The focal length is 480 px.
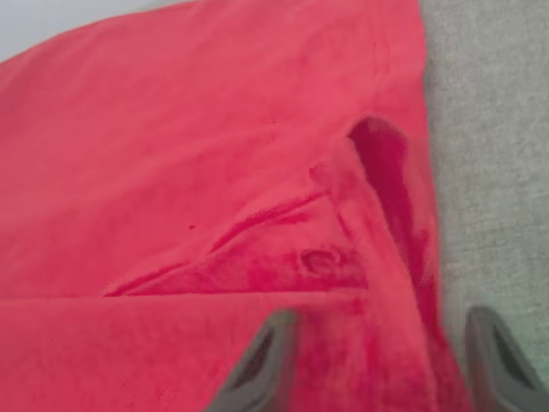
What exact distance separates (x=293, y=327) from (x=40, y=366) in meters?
0.084

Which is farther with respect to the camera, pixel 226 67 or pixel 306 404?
pixel 226 67

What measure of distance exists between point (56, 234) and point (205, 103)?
0.215 ft

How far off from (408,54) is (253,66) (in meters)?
0.057

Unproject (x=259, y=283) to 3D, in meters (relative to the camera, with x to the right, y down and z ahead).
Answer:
(-0.003, 0.020, 0.125)

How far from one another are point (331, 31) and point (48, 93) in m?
0.133

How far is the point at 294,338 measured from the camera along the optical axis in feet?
0.320

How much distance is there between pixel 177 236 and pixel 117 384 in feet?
0.142

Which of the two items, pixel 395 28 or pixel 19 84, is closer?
pixel 395 28

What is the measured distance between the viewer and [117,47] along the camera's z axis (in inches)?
9.08

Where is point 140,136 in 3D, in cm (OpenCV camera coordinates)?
(-4.7, -2.5, 18.7)

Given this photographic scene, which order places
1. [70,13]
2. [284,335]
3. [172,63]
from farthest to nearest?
[70,13] → [172,63] → [284,335]

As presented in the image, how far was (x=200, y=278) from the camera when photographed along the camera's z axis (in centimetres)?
13.4

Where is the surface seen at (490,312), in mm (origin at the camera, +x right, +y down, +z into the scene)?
(43, 21, 90)

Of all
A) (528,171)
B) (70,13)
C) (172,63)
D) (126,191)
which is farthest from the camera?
(70,13)

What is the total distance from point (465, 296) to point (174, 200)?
0.093m

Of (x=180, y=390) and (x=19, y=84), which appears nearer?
(x=180, y=390)

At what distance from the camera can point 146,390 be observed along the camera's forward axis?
4.87 inches

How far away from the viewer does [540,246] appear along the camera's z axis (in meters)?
0.104

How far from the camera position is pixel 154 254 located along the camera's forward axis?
0.149m

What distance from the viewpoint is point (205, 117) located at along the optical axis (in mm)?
177

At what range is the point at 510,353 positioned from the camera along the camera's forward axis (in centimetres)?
8.0

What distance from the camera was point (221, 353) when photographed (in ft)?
0.384
